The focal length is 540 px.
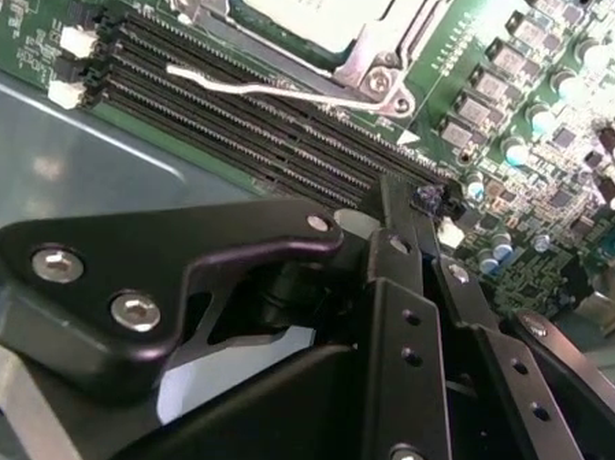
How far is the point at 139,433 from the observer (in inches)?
2.66

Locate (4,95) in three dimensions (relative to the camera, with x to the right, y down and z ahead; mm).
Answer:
(-109, -49, 206)

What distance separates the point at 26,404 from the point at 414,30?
0.155 meters

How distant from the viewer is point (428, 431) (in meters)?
0.068

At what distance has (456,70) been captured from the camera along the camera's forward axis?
0.187m

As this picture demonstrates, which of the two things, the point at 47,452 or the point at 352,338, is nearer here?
the point at 47,452

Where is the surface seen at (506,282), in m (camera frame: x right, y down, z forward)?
(0.088, 0.023, 0.234)

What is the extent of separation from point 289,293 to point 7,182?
117 millimetres

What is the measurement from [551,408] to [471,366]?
1.5 cm

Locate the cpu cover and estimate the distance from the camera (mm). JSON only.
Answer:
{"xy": [392, 17], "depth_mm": 174}

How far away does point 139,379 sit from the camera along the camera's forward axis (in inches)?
2.73

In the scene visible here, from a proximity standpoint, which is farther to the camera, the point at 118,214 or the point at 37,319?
the point at 118,214

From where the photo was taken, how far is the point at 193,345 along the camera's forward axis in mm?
94

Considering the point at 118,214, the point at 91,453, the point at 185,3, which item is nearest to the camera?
the point at 91,453

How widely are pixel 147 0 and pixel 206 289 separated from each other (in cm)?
13.8

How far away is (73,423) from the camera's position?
0.216 feet

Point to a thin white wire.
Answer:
(281, 92)

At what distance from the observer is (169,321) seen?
7.3 centimetres

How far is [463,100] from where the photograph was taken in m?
0.186
